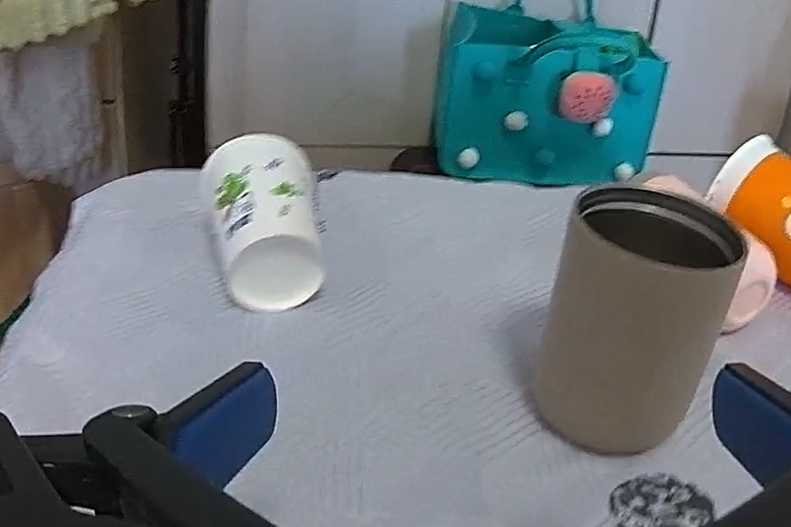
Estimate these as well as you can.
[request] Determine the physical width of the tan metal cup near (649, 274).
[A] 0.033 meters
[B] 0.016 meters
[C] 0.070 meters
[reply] C
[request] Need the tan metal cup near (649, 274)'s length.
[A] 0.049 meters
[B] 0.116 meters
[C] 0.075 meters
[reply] B
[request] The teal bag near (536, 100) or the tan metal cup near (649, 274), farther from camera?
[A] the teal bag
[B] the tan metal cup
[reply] A
